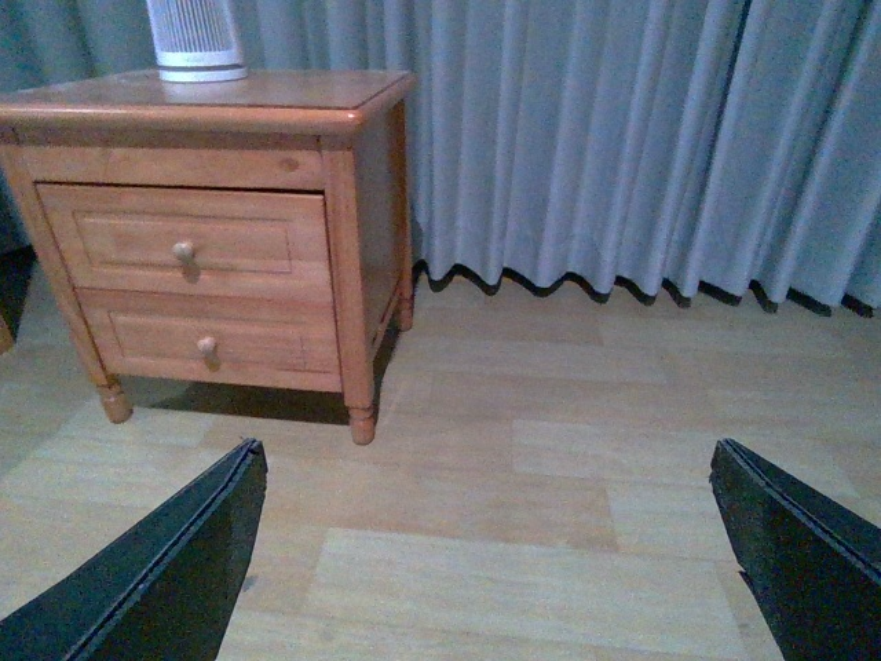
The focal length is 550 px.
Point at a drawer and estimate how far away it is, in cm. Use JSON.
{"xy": [139, 240], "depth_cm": 70.1}
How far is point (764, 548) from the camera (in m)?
0.09
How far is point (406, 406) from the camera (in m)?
0.96
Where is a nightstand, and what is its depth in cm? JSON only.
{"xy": [218, 226], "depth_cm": 68.1}
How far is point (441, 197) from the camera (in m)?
1.12
